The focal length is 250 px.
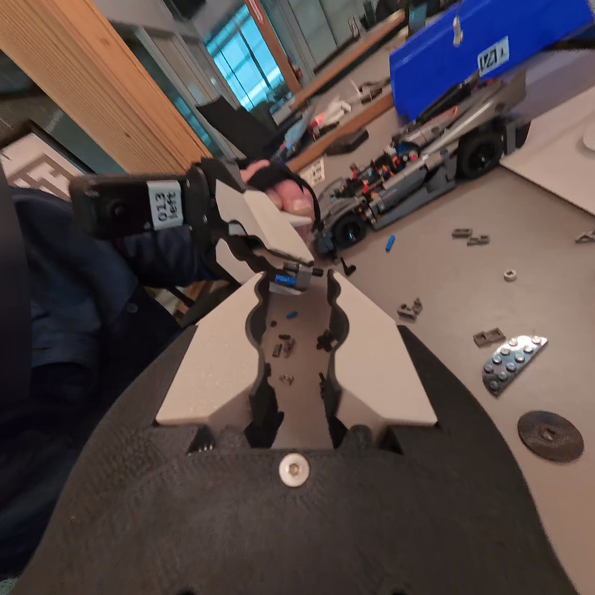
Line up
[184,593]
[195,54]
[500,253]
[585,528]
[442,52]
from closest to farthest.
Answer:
[184,593] < [585,528] < [500,253] < [442,52] < [195,54]

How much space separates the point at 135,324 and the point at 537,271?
45.1cm

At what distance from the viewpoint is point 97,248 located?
0.34 metres

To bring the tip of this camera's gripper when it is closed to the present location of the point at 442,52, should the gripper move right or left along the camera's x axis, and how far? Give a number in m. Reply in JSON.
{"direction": "right", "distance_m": 0.238}

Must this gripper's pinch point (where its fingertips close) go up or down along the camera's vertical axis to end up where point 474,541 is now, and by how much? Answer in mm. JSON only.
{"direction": "down", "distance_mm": 55}

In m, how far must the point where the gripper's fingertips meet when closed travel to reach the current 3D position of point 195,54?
6.32

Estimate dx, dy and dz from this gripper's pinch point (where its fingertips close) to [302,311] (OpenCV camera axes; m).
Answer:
(0.006, 0.032, 0.163)

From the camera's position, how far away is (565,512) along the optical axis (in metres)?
0.11

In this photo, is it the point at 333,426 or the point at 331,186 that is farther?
the point at 331,186

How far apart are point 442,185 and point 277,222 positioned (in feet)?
0.81

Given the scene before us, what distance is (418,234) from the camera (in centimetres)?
28.7

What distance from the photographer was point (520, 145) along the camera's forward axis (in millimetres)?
270

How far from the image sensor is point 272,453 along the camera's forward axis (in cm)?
5.2

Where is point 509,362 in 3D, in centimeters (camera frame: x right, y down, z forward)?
(13.4, 4.1, 15.8)

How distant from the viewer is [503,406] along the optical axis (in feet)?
0.48

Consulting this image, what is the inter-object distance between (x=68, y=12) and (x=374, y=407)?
92.6 cm

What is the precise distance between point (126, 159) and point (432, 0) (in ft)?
15.11

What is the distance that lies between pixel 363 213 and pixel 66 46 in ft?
2.48

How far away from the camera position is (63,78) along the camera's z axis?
57.8 cm

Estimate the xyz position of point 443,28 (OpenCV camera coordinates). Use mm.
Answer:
(308, -568, 526)

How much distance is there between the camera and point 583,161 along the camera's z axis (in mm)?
221

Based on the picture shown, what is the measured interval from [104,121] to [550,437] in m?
0.95

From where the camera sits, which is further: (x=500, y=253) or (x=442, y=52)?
(x=442, y=52)

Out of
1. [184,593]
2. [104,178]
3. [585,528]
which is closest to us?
[184,593]

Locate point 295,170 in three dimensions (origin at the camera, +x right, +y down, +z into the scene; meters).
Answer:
(-0.005, -0.395, 0.777)

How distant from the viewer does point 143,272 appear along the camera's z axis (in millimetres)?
427
